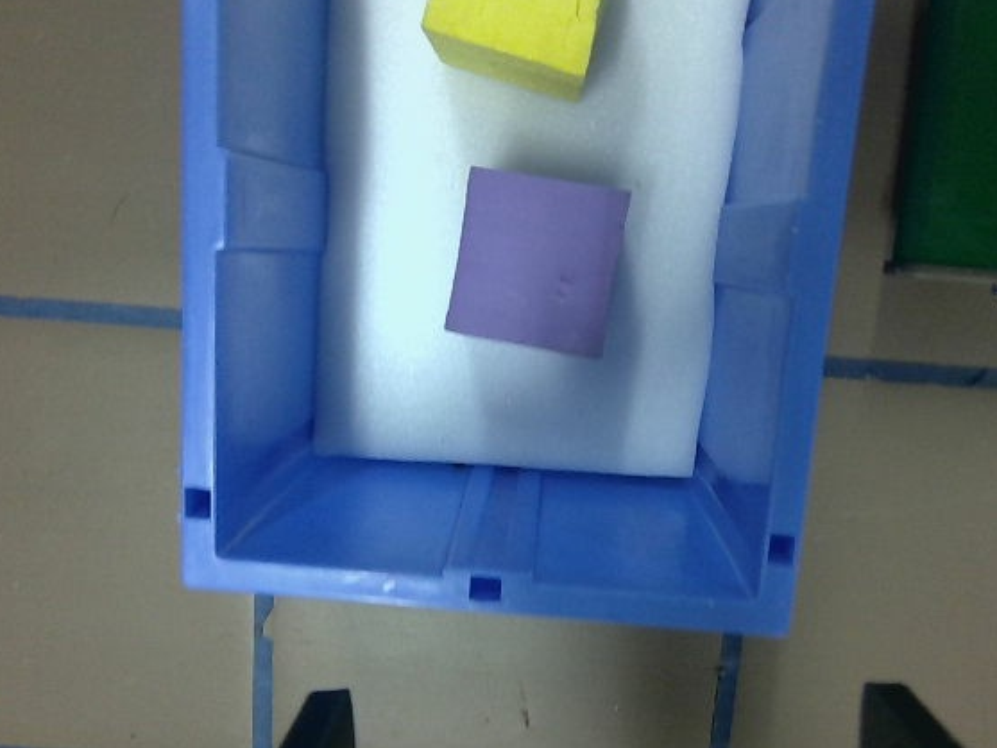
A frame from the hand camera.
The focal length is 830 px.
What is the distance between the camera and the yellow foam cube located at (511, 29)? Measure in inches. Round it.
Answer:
Looking through the camera, the yellow foam cube located at (511, 29) is about 11 in away.
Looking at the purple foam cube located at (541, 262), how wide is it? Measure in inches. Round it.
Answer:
To fit around the purple foam cube located at (541, 262), the fingers should spread 2 in.
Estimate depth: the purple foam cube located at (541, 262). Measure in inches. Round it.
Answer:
From the viewpoint of this photo, the purple foam cube located at (541, 262) is 11 in away.
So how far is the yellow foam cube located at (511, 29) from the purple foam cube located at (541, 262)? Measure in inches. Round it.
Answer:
The purple foam cube located at (541, 262) lies at a distance from the yellow foam cube located at (511, 29) of about 3 in.
